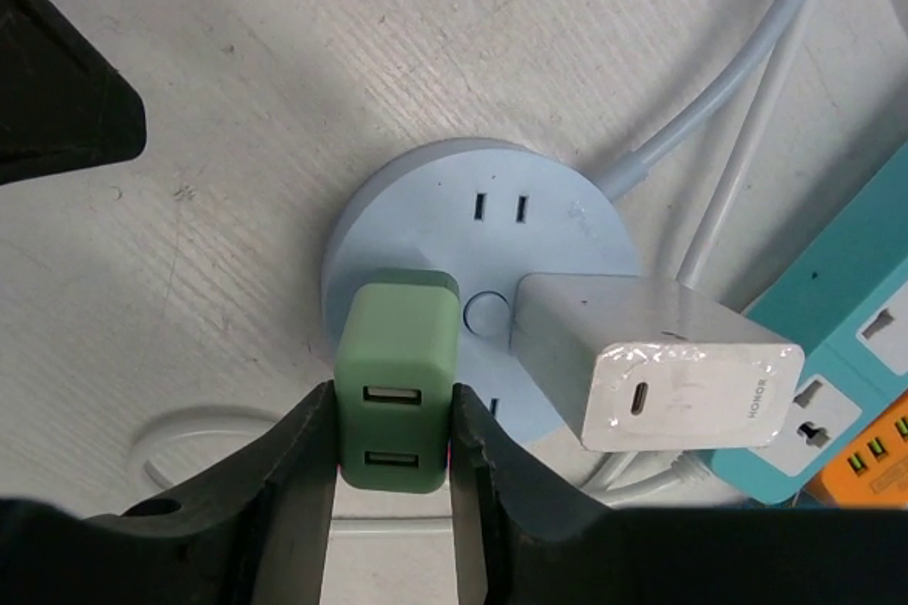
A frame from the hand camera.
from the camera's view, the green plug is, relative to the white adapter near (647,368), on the left.
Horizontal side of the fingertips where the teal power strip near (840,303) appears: right
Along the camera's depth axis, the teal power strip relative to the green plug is farther.
